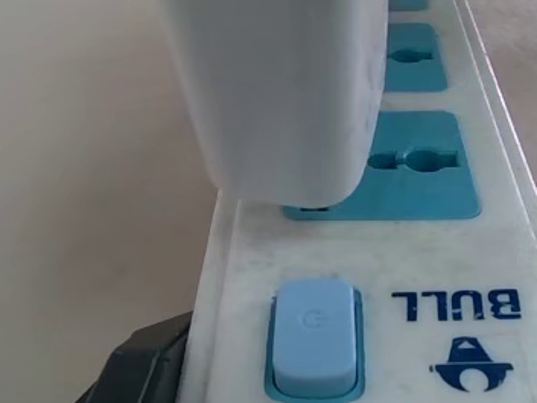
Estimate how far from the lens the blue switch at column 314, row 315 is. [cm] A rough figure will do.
~8 centimeters.
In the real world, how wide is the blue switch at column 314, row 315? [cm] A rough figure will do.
~1 centimeter.
